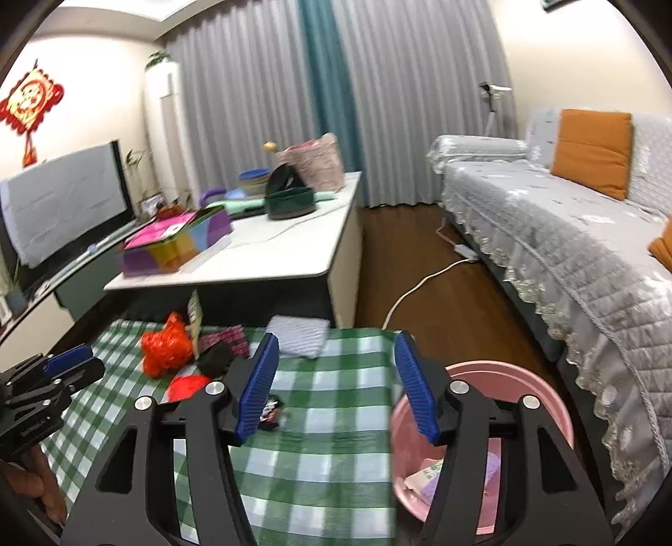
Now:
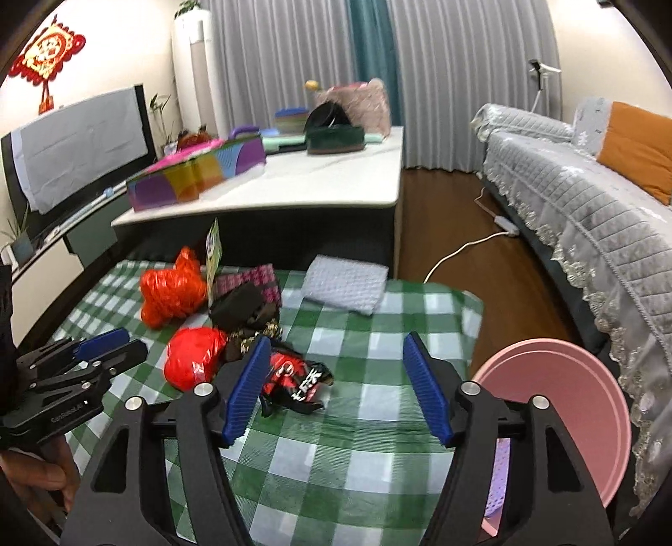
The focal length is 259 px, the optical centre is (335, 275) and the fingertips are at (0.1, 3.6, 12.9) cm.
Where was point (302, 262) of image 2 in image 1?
[264, 319]
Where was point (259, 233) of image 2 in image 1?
[229, 299]
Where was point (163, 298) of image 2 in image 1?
[160, 354]
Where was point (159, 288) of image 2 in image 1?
[156, 347]
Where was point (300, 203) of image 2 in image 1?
[257, 276]
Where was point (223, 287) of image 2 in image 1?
[206, 344]
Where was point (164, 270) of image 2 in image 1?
[158, 332]
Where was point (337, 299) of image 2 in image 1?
[289, 348]
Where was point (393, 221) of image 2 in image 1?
[328, 284]
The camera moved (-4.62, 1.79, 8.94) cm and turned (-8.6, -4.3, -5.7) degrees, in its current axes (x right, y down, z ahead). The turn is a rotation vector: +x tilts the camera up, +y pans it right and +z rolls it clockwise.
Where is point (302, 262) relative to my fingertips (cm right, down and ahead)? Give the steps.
Match in image 1: (264, 319)
Lens distortion: too large to triangulate
Estimated depth ~ 33.1 cm
Right of the camera ~ -4.3 cm
Down from the camera ~ -1.8 cm
From the fingertips = (right, down, depth) - fingertips = (-4.3, -1.8, 33.1) - (0.1, 3.6, 12.9) = (-4.4, -5.4, 20.2) cm
Between the fingers? no
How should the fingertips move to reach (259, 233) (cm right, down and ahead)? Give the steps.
Match in image 1: (229, 299)
Lens distortion: too large to triangulate
Estimated depth ~ 32.0 cm
Right of the camera ~ -9.9 cm
Down from the camera ~ -5.5 cm
From the fingertips = (right, down, depth) - fingertips = (-9.9, -5.5, 32.0) - (0.1, 3.6, 12.9) = (-10.0, -9.1, 19.1) cm
Between the fingers? no
